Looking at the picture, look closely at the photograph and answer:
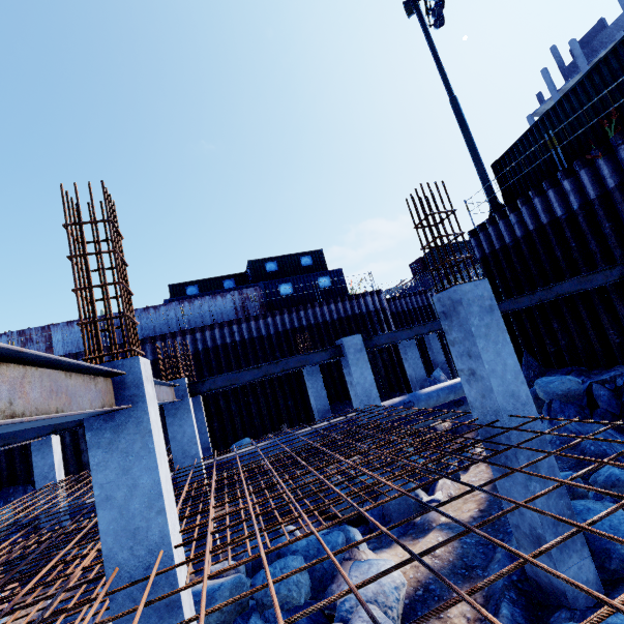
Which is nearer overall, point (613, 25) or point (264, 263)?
point (264, 263)

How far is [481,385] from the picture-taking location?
16.2 feet

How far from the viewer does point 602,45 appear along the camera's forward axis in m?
43.0

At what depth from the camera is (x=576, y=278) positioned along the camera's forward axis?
27.4 feet

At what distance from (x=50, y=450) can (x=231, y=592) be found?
9462 mm

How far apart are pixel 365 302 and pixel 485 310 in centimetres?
1609

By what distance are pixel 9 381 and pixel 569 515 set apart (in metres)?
6.37

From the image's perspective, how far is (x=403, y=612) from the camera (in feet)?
18.3

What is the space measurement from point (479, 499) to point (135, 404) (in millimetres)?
8269

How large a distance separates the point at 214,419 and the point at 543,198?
55.5ft

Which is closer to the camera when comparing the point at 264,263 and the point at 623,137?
the point at 623,137

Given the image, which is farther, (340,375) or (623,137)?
(340,375)

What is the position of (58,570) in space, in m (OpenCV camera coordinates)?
(-3.78, 3.85, 4.92)

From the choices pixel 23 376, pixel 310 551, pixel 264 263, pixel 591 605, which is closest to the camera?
pixel 23 376

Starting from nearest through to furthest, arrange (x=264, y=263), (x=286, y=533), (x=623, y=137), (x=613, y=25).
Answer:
1. (x=286, y=533)
2. (x=623, y=137)
3. (x=264, y=263)
4. (x=613, y=25)

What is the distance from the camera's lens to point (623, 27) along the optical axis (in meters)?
40.8

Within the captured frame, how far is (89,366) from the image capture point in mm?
2604

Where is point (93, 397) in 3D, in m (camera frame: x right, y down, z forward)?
(-1.95, 0.77, 2.94)

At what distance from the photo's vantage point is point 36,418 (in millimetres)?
1708

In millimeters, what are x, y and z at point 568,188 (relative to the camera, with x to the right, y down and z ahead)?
(7784, -3735, 10079)

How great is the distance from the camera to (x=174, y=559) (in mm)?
3320

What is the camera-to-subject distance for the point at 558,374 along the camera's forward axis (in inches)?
441

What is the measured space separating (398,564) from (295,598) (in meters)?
4.58
